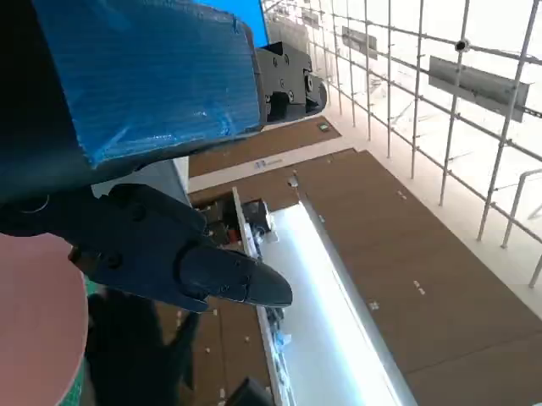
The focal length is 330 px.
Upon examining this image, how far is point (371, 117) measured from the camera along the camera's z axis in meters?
4.34

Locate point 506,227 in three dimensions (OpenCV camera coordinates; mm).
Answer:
(1942, 187, 2695)

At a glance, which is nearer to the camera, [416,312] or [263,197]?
[416,312]

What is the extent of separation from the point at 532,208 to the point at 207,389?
2.72 m

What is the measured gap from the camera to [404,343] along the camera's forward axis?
2.02 metres

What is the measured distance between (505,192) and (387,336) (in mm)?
1691

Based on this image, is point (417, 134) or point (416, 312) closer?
point (416, 312)

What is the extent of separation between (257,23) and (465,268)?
2220mm

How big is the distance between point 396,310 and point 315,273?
28.77 inches

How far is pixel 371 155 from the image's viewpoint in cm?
388.5

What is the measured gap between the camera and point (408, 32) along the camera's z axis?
3.35 m

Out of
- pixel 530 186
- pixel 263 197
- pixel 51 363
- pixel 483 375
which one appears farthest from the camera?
pixel 263 197

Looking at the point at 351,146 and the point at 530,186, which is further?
the point at 351,146

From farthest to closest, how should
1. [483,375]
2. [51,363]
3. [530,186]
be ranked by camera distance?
[530,186] > [483,375] > [51,363]

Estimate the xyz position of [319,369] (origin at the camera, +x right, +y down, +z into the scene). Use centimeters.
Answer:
(32.1, 105.9, 213.0)

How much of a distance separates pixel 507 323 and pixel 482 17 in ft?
7.59

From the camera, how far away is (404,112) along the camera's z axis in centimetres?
374.9

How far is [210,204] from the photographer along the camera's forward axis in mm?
3327

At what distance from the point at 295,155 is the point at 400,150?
124.6 cm

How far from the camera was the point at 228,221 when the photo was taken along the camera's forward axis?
3067mm

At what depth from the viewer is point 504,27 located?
8.063 ft

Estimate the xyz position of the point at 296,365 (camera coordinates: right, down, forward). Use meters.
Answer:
(0.177, 1.057, 2.170)

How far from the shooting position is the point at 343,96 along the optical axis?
4895 millimetres
